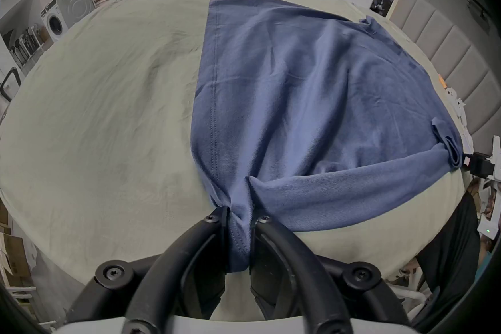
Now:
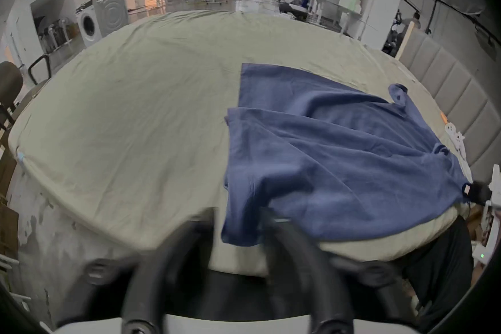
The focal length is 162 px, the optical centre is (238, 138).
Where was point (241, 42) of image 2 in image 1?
[203, 2]
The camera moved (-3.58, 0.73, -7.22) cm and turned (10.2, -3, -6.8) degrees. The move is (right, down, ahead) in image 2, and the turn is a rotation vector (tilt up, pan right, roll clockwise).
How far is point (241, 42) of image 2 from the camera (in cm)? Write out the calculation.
In image 1: (203, 2)
Lens distortion: too large to triangulate
Depth by eye ≈ 40.7 cm
